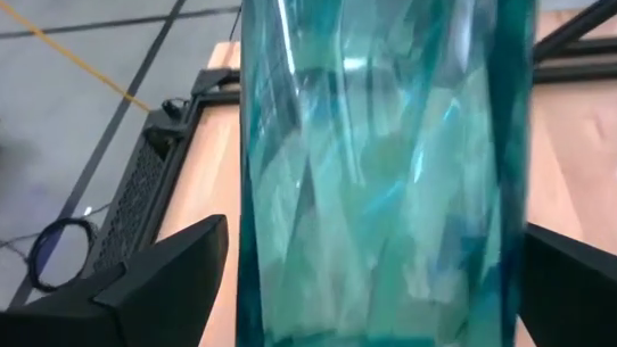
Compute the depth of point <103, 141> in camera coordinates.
approximately 199 cm
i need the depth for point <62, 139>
approximately 206 cm
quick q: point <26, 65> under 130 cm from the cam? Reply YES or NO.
NO
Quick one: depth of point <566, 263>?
approximately 7 cm
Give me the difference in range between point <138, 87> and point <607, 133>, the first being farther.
approximately 175 cm
